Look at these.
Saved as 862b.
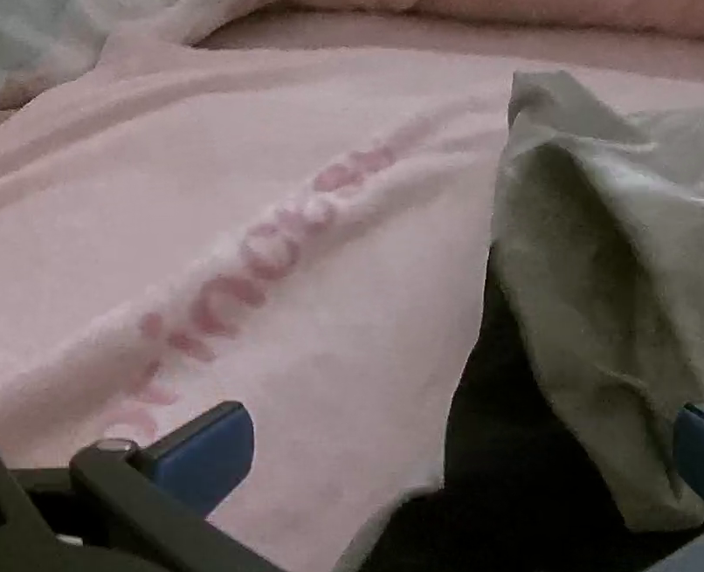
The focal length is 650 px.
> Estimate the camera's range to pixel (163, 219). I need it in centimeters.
33.8 cm
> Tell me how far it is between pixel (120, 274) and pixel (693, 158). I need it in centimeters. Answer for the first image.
29.4 cm
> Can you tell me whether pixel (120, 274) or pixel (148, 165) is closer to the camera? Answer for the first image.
Pixel (120, 274)
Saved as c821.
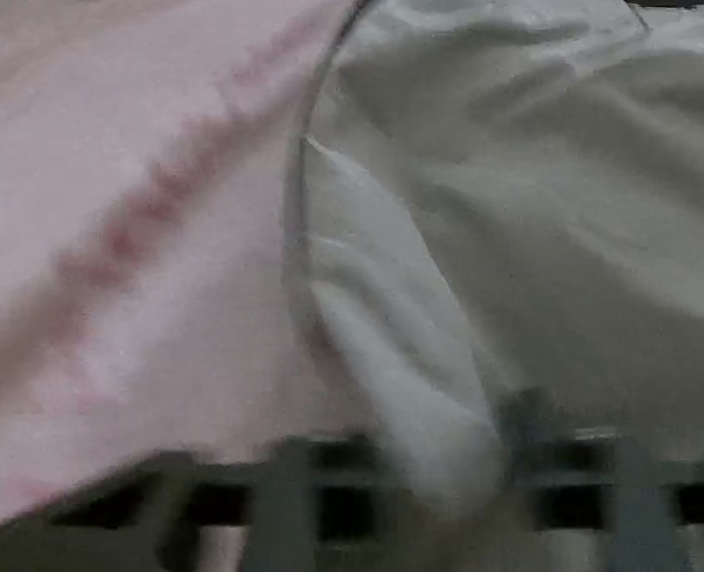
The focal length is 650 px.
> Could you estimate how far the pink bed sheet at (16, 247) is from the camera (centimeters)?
22.9 cm
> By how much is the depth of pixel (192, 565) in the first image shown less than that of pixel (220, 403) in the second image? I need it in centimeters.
11.0 cm
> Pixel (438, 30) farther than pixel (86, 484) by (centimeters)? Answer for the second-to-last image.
50.4 cm
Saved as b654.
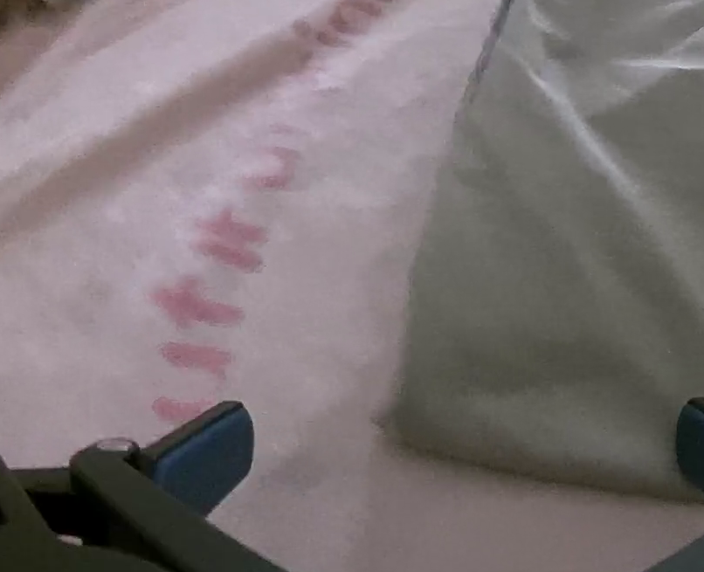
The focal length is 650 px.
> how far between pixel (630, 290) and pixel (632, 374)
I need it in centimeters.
1.9 cm
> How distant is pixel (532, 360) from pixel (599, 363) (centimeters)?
1.5 cm
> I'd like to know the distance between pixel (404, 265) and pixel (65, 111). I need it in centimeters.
25.6 cm
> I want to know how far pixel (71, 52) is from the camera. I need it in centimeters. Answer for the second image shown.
34.5 cm
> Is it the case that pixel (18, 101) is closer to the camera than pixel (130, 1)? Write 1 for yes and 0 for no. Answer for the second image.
1
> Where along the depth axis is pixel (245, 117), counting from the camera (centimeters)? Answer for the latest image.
28.1 cm
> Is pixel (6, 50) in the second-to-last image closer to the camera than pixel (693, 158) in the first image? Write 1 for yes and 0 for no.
0
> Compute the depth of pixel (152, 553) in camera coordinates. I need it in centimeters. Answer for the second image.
6.9 cm
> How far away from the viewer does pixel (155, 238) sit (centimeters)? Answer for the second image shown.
22.5 cm
